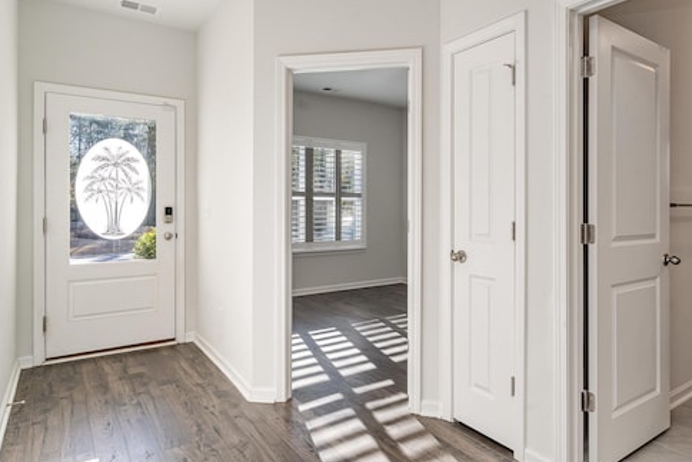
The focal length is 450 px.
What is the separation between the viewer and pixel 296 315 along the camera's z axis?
17.2 feet

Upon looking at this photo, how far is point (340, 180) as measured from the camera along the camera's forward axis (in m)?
6.64

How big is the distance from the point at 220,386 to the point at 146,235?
1.58 metres

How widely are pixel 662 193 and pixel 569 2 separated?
1132 mm

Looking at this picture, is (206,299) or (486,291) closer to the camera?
(486,291)

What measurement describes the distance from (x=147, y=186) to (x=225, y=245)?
1048mm

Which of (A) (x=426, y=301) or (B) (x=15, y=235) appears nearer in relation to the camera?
(A) (x=426, y=301)

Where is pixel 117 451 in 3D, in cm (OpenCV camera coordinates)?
(-115, 111, 245)

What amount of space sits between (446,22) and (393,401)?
7.68ft

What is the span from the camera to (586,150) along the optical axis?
6.56 feet

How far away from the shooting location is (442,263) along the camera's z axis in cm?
264

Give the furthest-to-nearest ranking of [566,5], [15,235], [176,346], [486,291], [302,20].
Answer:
[176,346] → [15,235] → [302,20] → [486,291] → [566,5]

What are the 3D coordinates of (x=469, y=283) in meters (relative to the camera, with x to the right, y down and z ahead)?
(0.68, 0.29, 2.48)

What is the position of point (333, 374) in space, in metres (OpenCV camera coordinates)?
(-0.08, 1.05, 3.45)

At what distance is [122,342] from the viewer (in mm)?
4049

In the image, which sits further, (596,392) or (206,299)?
(206,299)

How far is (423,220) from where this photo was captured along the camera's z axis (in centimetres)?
269

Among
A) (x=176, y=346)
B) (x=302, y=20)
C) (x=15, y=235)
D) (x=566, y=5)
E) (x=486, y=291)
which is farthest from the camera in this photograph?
(x=176, y=346)

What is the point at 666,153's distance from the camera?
7.52ft

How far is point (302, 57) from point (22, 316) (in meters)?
2.93

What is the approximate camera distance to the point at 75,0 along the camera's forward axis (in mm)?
3593

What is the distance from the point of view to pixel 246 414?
2823 millimetres

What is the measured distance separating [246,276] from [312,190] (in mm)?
3422
